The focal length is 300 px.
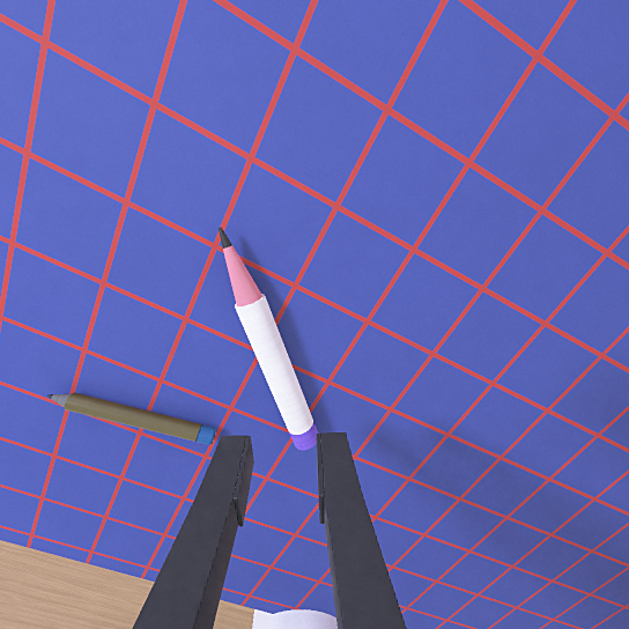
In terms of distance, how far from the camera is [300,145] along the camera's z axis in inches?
5.14

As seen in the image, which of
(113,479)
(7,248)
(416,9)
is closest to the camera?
(416,9)

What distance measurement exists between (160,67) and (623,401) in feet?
0.99

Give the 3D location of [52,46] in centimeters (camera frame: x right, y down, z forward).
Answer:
(-10.3, -10.5, 11.5)

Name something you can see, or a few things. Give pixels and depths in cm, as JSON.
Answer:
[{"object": "marker", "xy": [269, 349], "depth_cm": 15.1}, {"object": "pen", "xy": [135, 417], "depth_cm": 17.3}]

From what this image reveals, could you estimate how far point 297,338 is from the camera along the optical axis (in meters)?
0.17

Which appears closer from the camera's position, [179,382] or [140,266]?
[140,266]

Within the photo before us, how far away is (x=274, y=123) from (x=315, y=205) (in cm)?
3.7

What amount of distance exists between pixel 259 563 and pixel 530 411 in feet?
0.75

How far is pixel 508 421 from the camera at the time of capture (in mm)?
192

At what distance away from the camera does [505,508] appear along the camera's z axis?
0.728 feet

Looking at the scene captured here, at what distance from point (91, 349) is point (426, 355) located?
0.19 m

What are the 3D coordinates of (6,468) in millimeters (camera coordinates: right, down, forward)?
(-203, 101, 197)

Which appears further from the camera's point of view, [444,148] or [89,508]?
[89,508]

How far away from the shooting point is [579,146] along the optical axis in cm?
13.4

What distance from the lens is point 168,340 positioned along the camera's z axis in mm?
165

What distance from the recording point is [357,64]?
0.12m

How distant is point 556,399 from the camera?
18.6 cm
